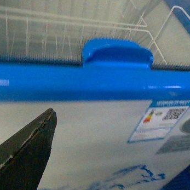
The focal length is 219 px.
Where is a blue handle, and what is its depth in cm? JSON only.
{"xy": [118, 53], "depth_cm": 23.3}
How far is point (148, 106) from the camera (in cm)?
26.0
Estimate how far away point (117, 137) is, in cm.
29.5
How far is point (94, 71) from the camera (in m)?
0.22
